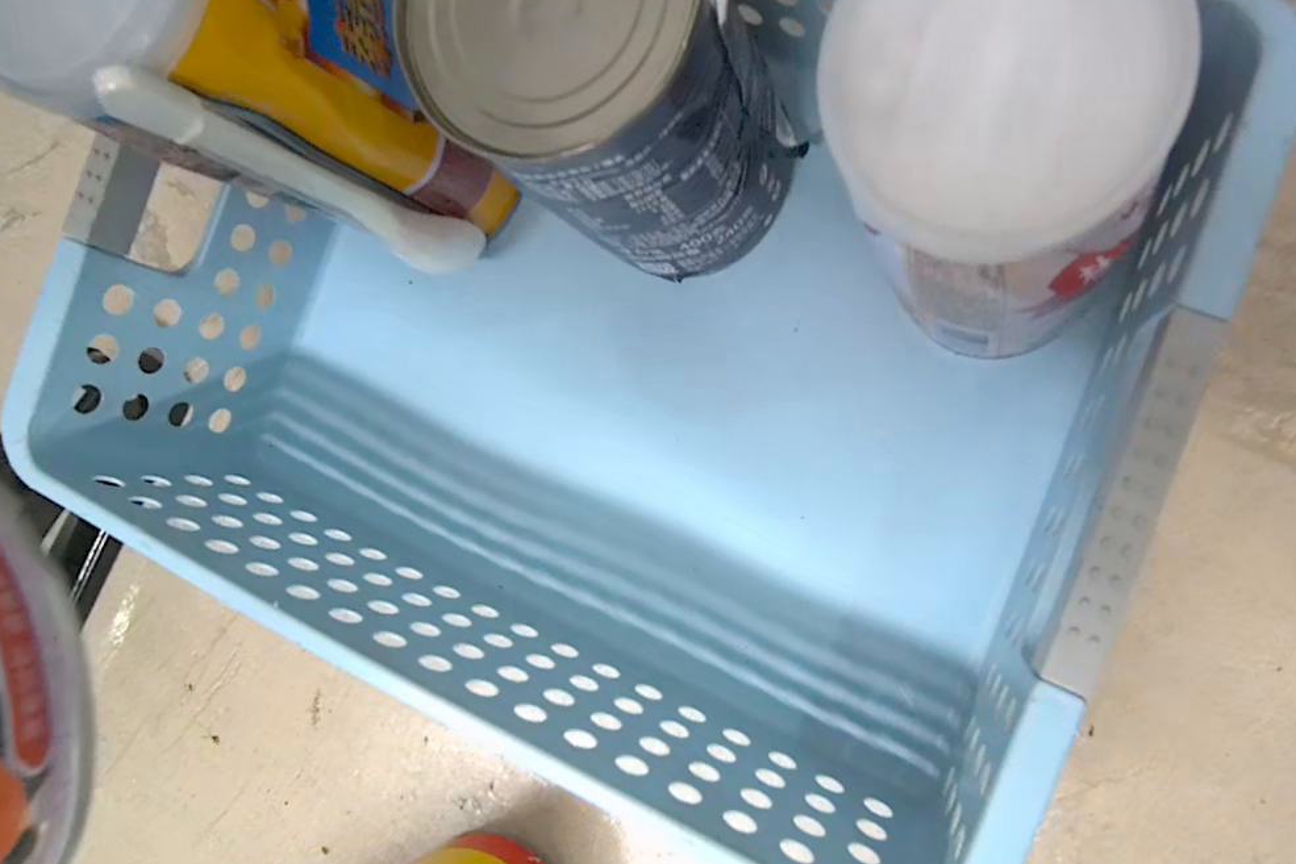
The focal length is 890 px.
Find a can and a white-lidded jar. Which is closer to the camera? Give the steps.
Can: pixel (579, 59), depth ≈ 19.7 cm
White-lidded jar: pixel (1009, 49), depth ≈ 15.8 cm
Compare the depths: 15.8 < 19.7
Closer: white-lidded jar
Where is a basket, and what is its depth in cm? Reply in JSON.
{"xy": [729, 547], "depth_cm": 29.4}
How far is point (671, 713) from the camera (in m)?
0.264
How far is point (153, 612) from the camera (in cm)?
34.3
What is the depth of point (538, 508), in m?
0.309
